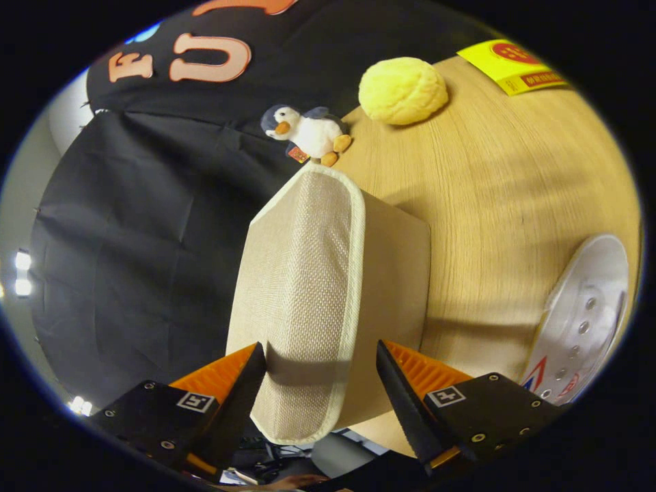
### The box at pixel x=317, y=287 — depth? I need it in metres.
0.14 m

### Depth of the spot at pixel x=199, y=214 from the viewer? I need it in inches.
31 in

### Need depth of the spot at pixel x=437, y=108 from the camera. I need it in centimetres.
27 cm

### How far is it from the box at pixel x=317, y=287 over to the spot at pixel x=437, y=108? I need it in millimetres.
366 mm

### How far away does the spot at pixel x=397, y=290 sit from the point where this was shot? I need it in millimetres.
195 mm

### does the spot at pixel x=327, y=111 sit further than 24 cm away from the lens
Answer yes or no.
yes

